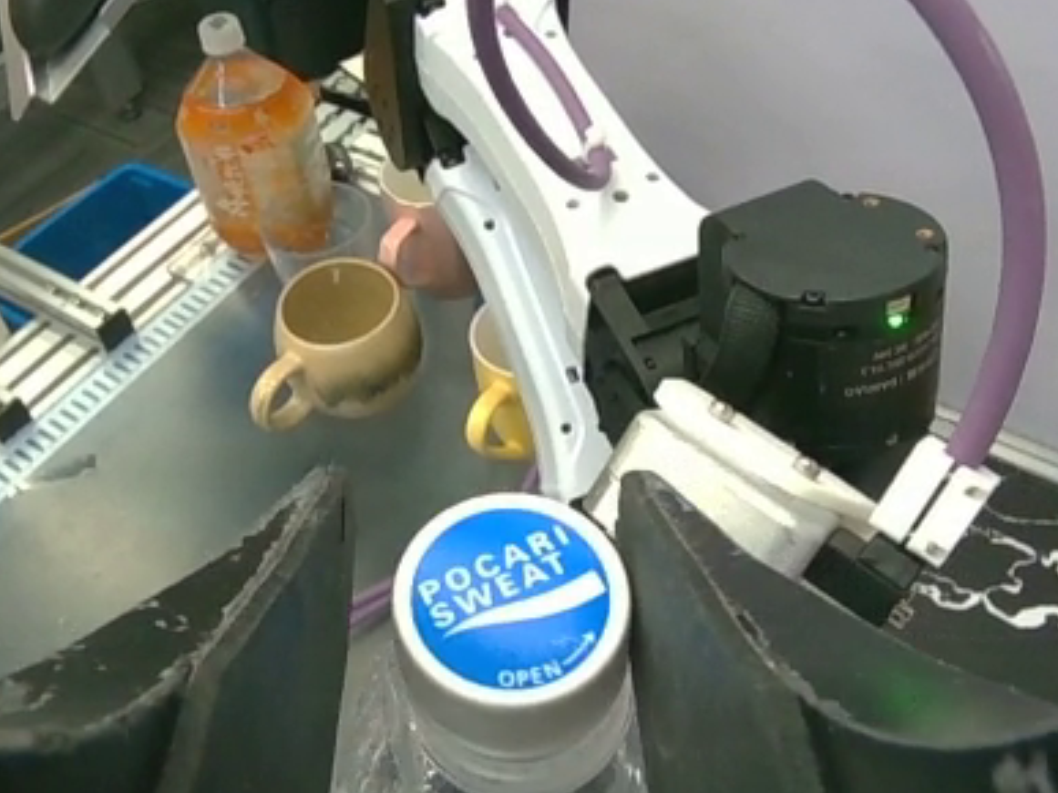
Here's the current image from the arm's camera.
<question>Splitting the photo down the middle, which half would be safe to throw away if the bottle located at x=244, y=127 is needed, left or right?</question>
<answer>Right.</answer>
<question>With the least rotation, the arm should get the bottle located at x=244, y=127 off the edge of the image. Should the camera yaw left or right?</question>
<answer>Right.</answer>
